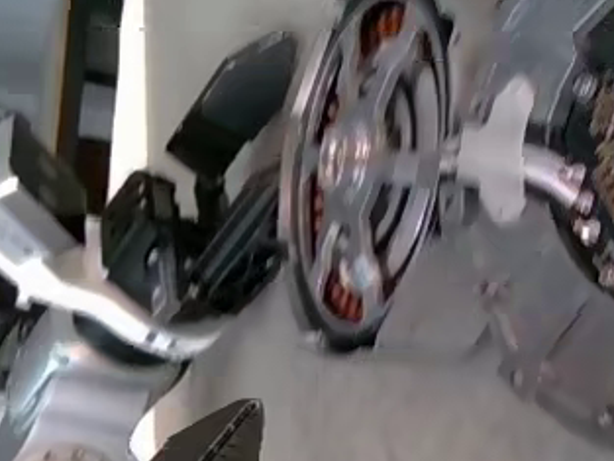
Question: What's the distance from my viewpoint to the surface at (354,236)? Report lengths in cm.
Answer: 16.8 centimetres

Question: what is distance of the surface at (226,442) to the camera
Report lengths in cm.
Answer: 9.0 centimetres

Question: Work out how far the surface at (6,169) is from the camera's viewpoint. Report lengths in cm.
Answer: 26.7 centimetres

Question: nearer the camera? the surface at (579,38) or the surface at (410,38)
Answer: The surface at (579,38)

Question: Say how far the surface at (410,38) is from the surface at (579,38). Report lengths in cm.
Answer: 4.7 centimetres

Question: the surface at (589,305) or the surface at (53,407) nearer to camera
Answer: The surface at (589,305)

